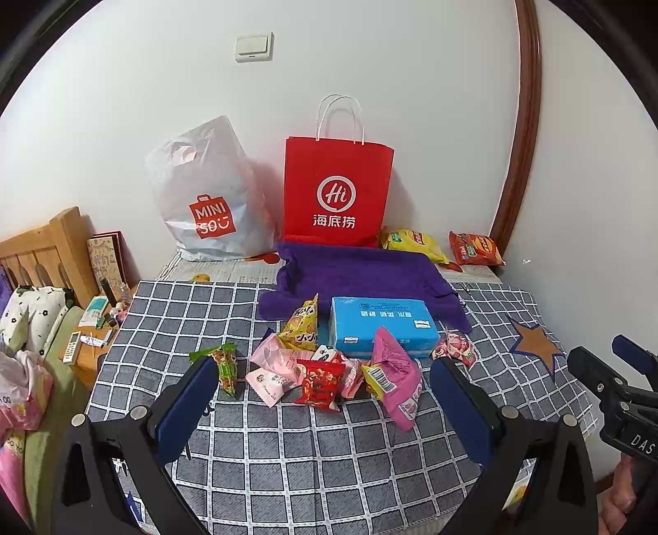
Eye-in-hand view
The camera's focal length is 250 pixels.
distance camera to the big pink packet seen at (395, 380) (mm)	278
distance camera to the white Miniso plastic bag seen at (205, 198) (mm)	461
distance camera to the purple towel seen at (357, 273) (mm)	554
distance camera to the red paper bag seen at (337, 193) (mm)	532
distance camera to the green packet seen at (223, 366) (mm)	289
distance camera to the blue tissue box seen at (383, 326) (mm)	337
